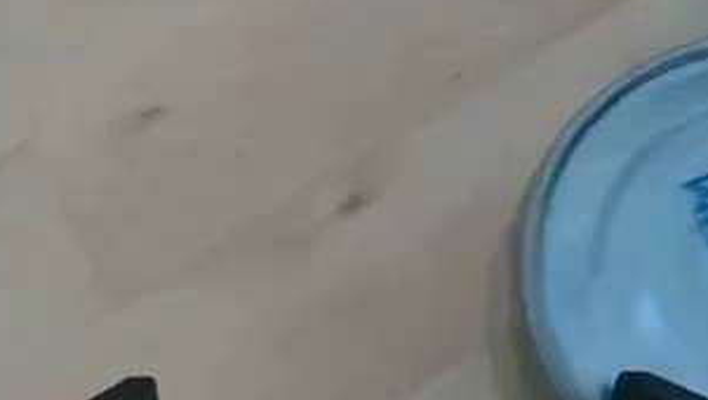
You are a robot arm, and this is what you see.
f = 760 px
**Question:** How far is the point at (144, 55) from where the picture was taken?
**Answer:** 7.1 inches

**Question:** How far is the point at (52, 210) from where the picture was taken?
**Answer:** 6.6 inches

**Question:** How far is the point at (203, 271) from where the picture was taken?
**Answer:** 6.3 inches

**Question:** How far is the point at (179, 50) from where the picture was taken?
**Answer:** 7.1 inches

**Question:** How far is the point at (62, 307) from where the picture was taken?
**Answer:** 6.2 inches

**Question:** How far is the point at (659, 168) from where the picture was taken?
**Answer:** 4.8 inches

